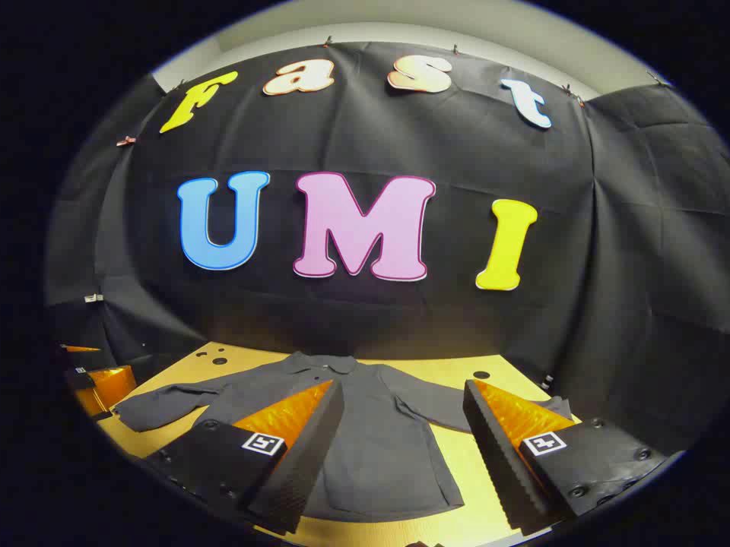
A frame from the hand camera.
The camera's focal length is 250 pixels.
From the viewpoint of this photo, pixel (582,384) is 56 centimeters away.
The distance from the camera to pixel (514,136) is 56 centimeters.
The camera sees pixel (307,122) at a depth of 55 centimeters.
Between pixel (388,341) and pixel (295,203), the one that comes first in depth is pixel (295,203).
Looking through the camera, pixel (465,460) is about 27 centimeters away.
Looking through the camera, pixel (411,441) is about 33 centimeters away.
